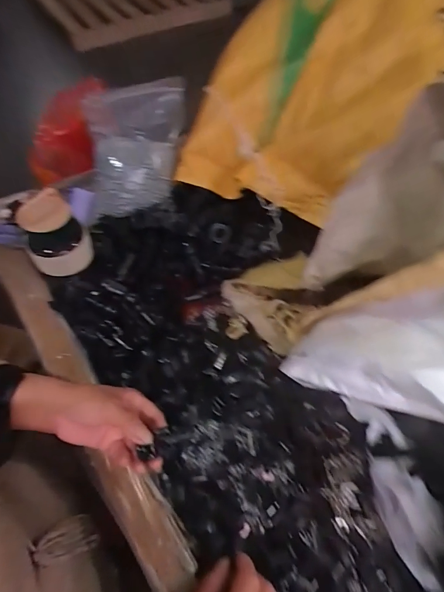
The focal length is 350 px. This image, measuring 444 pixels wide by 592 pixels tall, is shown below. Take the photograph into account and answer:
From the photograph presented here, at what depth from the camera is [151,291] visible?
0.473 metres

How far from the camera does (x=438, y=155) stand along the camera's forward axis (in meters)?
0.361

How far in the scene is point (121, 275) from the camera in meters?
0.474

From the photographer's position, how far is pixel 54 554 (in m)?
0.332

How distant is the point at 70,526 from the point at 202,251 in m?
0.351

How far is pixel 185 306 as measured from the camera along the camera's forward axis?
490mm

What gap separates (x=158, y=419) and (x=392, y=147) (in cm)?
37.5

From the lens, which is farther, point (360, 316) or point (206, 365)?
point (206, 365)

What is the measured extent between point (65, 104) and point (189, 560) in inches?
36.56

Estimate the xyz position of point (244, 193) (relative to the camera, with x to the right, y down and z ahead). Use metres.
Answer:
(0.034, -0.154, 0.517)

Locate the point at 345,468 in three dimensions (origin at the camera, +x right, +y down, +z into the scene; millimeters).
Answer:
(140, 196, 393)

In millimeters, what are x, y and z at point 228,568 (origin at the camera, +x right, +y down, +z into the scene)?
(6, 249, 320)

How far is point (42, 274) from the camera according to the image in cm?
48.4

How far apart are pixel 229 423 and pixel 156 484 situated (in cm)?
10.1

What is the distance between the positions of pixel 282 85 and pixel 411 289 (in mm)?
352

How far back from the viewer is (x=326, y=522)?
0.357 m

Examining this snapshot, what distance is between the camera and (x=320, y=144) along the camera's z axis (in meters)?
0.446

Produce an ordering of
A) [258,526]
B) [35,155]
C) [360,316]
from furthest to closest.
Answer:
[35,155] > [360,316] > [258,526]

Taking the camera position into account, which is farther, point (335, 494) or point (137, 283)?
point (137, 283)

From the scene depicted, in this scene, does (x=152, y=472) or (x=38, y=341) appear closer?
(x=152, y=472)

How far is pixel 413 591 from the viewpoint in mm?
338

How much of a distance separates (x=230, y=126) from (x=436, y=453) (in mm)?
498

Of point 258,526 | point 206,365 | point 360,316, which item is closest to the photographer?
point 258,526
